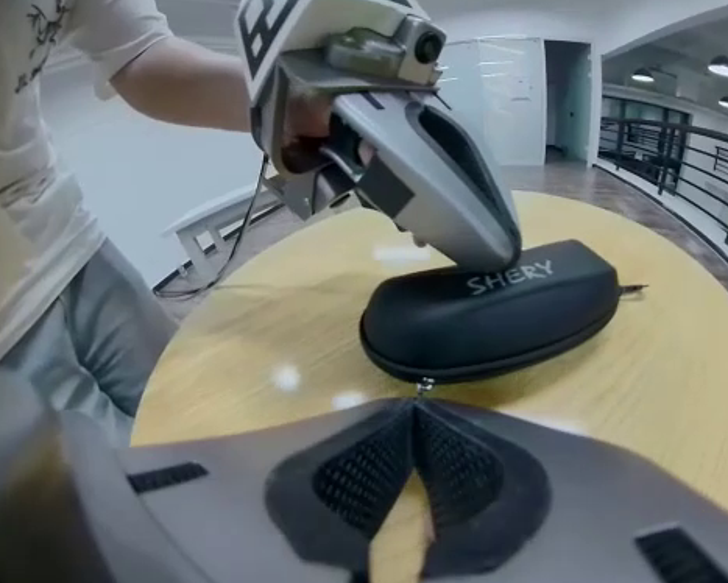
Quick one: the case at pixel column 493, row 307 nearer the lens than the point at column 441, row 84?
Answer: Yes
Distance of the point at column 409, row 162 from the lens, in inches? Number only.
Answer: 4.0
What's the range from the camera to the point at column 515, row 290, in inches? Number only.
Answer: 4.2
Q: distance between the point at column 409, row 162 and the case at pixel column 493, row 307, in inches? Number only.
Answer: 3.3
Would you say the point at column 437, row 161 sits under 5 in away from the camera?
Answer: Yes
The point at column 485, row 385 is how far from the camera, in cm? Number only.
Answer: 12.0
